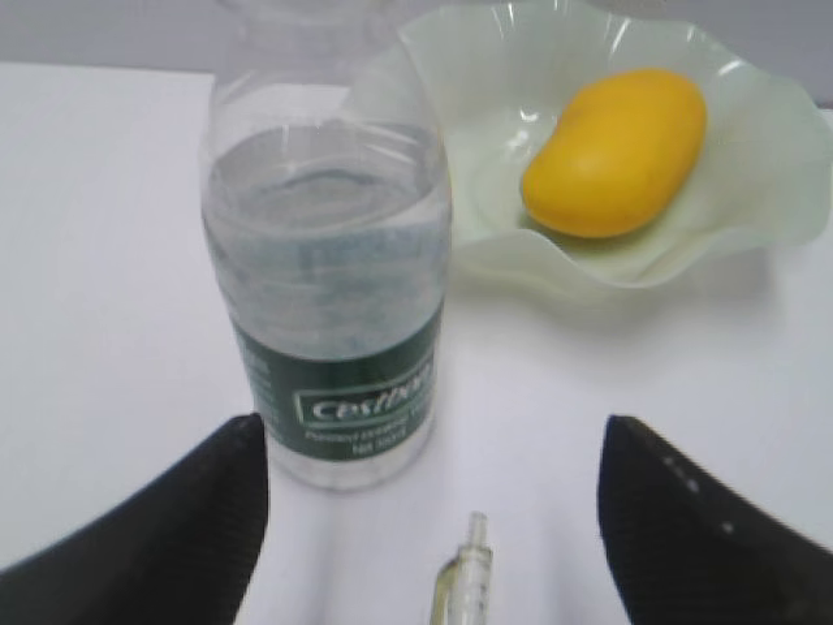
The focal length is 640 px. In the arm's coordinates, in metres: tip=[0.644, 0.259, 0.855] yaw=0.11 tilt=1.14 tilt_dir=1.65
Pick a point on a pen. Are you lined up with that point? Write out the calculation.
Pen: pixel (458, 587)
Where the gripper would land, going straight down: (401, 615)
Error right in the picture ~ 0.016 m
Error up in the picture ~ 0.006 m
Picture right, in the arm's axes = (cos(yaw), sin(yaw)) = (cos(0.11), sin(0.11)) = (0.994, 0.110)
Picture up, in the arm's axes = (-sin(yaw), cos(yaw)) = (-0.110, 0.994)
Move = error right * picture right + error up * picture up = 0.016 * (0.994, 0.110) + 0.006 * (-0.110, 0.994) = (0.015, 0.008) m
Target = tip + move = (0.644, 0.259) + (0.015, 0.008) = (0.659, 0.267) m
Distance to move = sqrt(0.015**2 + 0.008**2) = 0.017 m
Lined up (within 0.02 m)? 0.017 < 0.02, so yes
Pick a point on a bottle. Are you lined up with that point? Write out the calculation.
Bottle: pixel (324, 287)
Where the gripper would land, going straight down: (401, 615)
Error right in the picture ~ -0.023 m
Error up in the picture ~ 0.034 m
Picture right, in the arm's axes = (cos(yaw), sin(yaw)) = (cos(0.11), sin(0.11)) = (0.994, 0.110)
Picture up, in the arm's axes = (-sin(yaw), cos(yaw)) = (-0.110, 0.994)
Move = error right * picture right + error up * picture up = -0.023 * (0.994, 0.110) + 0.034 * (-0.110, 0.994) = (-0.027, 0.031) m
Target = tip + move = (0.644, 0.259) + (-0.027, 0.031) = (0.617, 0.290) m
Distance to move = sqrt((-0.027)**2 + 0.031**2) = 0.041 m
Lined up (within 0.02 m)? 0.041 >= 0.02, so no
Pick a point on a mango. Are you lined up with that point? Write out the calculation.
Mango: pixel (613, 154)
Where the gripper would land, going straight down: (401, 615)
Error right in the picture ~ 0.081 m
Error up in the picture ~ 0.164 m
Picture right, in the arm's axes = (cos(yaw), sin(yaw)) = (cos(0.11), sin(0.11)) = (0.994, 0.110)
Picture up, in the arm's axes = (-sin(yaw), cos(yaw)) = (-0.110, 0.994)
Move = error right * picture right + error up * picture up = 0.081 * (0.994, 0.110) + 0.164 * (-0.110, 0.994) = (0.062, 0.172) m
Target = tip + move = (0.644, 0.259) + (0.062, 0.172) = (0.706, 0.431) m
Distance to move = sqrt(0.062**2 + 0.172**2) = 0.183 m
Lined up (within 0.02 m)? 0.183 >= 0.02, so no
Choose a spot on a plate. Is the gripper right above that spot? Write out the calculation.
Plate: pixel (769, 181)
Where the gripper would land, going straight down: (401, 615)
Error right in the picture ~ 0.151 m
Error up in the picture ~ 0.164 m
Picture right, in the arm's axes = (cos(yaw), sin(yaw)) = (cos(0.11), sin(0.11)) = (0.994, 0.110)
Picture up, in the arm's axes = (-sin(yaw), cos(yaw)) = (-0.110, 0.994)
Move = error right * picture right + error up * picture up = 0.151 * (0.994, 0.110) + 0.164 * (-0.110, 0.994) = (0.132, 0.180) m
Target = tip + move = (0.644, 0.259) + (0.132, 0.180) = (0.776, 0.439) m
Distance to move = sqrt(0.132**2 + 0.180**2) = 0.223 m
Lined up (within 0.02 m)? 0.223 >= 0.02, so no
